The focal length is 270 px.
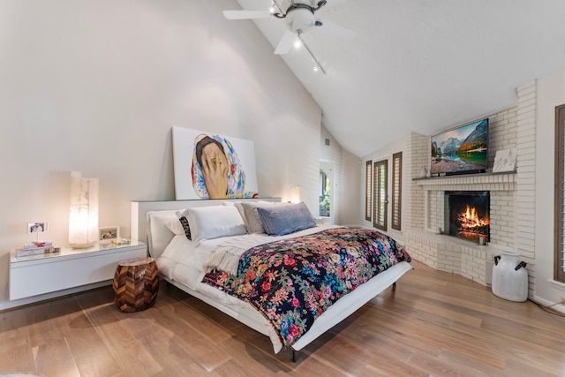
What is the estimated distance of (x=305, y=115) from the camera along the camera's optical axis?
5.62m

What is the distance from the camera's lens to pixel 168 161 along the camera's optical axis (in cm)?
357

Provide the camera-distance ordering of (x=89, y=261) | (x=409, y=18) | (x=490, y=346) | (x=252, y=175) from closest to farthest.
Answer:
1. (x=490, y=346)
2. (x=89, y=261)
3. (x=409, y=18)
4. (x=252, y=175)

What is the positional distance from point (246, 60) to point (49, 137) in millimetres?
3022

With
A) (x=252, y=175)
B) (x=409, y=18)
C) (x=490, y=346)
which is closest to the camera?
(x=490, y=346)

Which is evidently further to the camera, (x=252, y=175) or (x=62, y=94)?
(x=252, y=175)

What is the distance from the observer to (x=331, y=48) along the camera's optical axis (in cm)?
414

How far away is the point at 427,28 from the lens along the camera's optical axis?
2.99 m

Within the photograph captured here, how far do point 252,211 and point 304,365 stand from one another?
173 cm

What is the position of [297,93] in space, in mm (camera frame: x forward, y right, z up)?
(5469, 314, 1935)

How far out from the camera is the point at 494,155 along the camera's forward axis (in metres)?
3.58

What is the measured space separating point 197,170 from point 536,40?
12.9ft

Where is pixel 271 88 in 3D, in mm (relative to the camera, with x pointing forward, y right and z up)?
(4945, -203, 1831)

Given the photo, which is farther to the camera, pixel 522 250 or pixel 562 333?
pixel 522 250

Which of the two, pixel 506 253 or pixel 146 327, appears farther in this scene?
pixel 506 253

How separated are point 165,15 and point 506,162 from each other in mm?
4722

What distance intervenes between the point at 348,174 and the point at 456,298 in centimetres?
521

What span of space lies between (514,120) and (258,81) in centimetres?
371

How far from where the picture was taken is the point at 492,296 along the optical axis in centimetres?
296

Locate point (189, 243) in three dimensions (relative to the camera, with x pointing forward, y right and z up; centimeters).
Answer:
(280, -97, -57)

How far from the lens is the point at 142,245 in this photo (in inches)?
113

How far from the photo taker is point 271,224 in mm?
2994

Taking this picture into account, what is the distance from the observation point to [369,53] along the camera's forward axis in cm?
379
